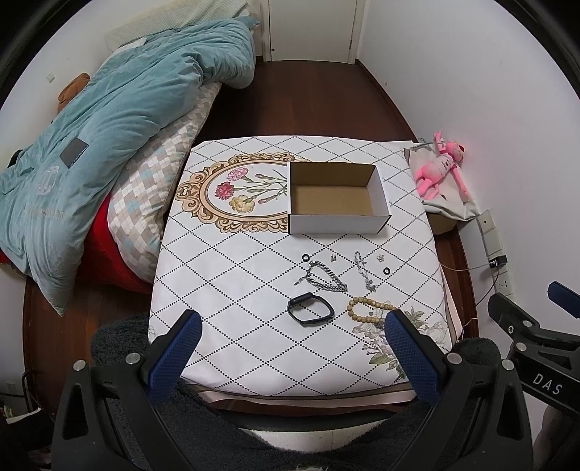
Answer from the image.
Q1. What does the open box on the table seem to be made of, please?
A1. Cardboard

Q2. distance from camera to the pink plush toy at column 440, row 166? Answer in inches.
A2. 29.3 in

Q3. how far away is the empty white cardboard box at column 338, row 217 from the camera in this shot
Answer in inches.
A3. 14.1 in

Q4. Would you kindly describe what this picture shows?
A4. A robot's gripper arms reach toward a table with a patterned cover, holding an open box and several bracelets, in a room with a bed and a pink plush toy.

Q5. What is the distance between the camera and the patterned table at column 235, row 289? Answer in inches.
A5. 14.6 in

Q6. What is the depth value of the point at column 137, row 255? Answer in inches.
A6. 16.4 in

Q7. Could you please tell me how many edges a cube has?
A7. Twelve edges

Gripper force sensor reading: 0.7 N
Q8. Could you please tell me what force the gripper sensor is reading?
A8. 0.7 N

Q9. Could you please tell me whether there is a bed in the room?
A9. Yes, there is a bed in the room.

